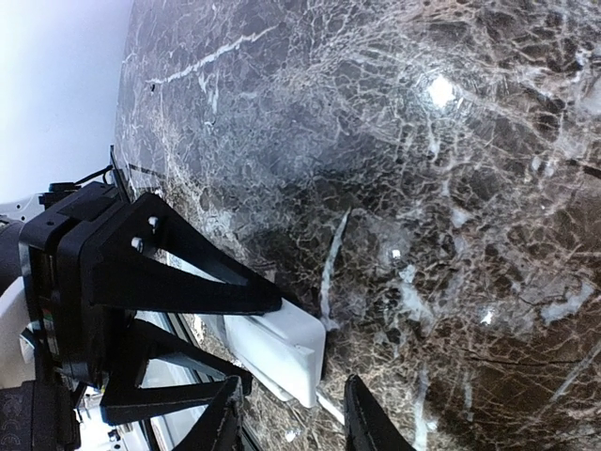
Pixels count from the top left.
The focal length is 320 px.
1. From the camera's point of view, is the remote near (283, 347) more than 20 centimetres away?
No
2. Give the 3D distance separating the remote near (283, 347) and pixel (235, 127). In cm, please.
11.7 centimetres
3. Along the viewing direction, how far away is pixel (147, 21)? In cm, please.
34.1 centimetres
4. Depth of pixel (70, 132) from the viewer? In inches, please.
21.4 inches
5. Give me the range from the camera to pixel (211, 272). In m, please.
0.141 metres
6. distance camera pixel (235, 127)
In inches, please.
6.7 inches
